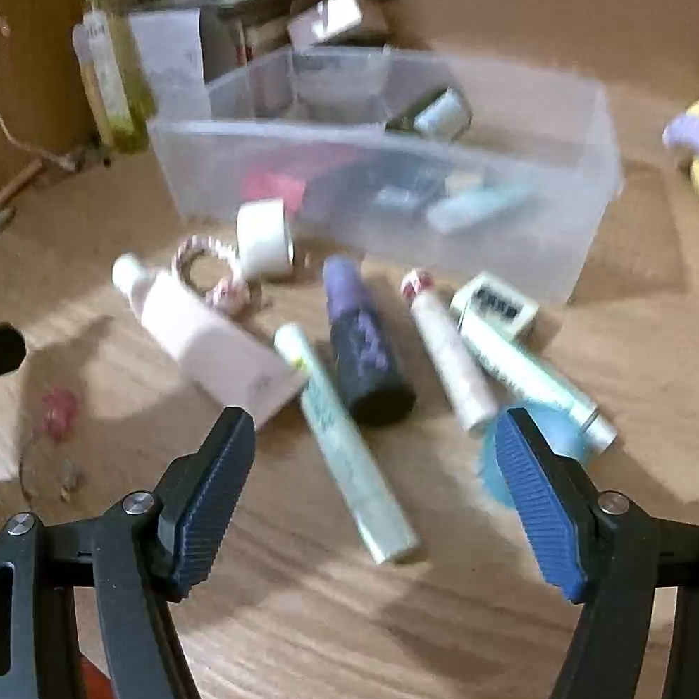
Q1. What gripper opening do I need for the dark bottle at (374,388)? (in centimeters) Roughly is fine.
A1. 2 cm

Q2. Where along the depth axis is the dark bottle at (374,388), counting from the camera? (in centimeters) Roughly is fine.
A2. 15 cm

